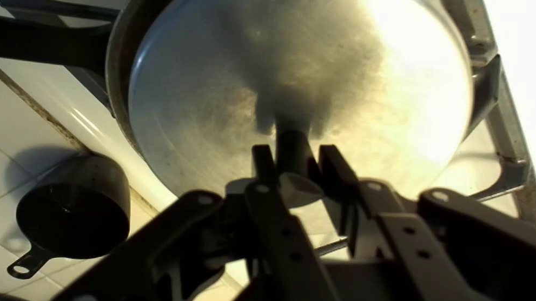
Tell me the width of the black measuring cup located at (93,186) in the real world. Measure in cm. 9.7 cm
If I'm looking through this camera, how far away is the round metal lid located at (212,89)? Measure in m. 0.166 m
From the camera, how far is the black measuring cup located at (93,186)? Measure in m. 0.312 m
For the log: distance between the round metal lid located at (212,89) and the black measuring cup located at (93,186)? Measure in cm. 18.8 cm
